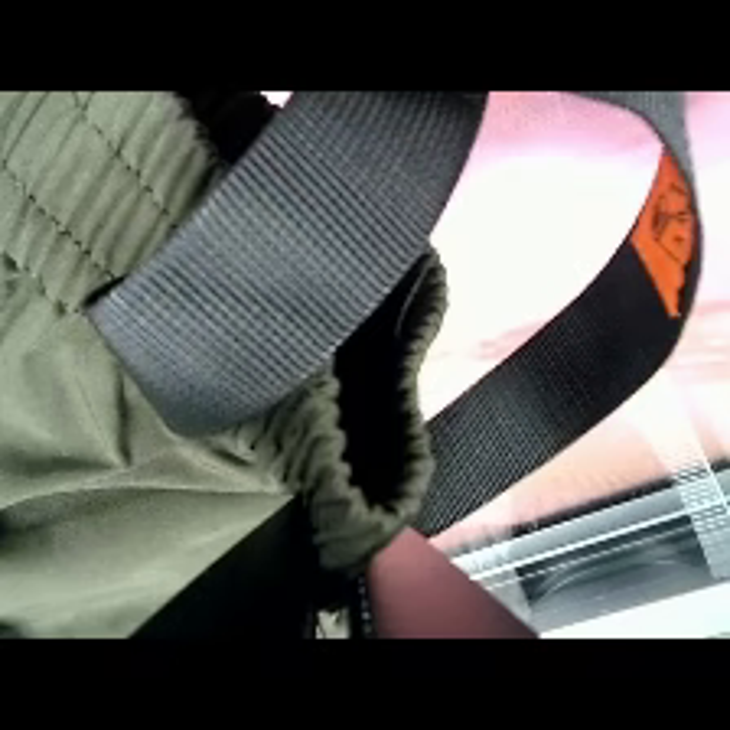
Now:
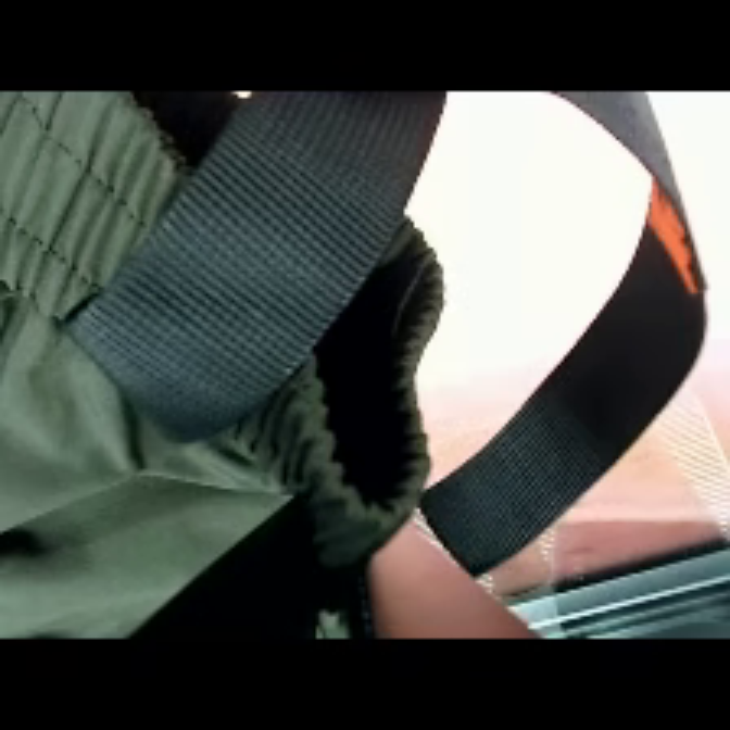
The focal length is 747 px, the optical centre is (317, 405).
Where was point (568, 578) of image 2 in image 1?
[522, 523]
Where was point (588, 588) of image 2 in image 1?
[539, 532]
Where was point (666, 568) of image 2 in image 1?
[611, 510]
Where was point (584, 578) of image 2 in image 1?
[537, 523]
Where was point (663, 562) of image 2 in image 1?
[611, 503]
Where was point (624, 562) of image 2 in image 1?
[574, 505]
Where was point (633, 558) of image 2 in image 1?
[583, 501]
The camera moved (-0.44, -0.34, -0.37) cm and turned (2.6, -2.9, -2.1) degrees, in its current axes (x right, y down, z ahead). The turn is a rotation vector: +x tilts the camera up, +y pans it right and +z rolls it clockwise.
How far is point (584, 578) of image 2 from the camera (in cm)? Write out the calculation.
Same point in image 1: (537, 523)
Lens distortion: small
With the camera's turn undone = (537, 523) rotated by (-2.6, 2.9, 2.1) degrees = (576, 569)
Parallax in y = 569 - 578 = -9 px, too small to triangulate
Depth by eye ≈ 23.2 cm
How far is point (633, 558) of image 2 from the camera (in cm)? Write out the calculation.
Same point in image 1: (583, 501)
Lens distortion: small
With the camera's turn undone = (583, 501) rotated by (-2.6, 2.9, 2.1) degrees = (624, 549)
Parallax in x = 624 - 633 = -9 px, too small to triangulate
Depth by eye ≈ 22.6 cm
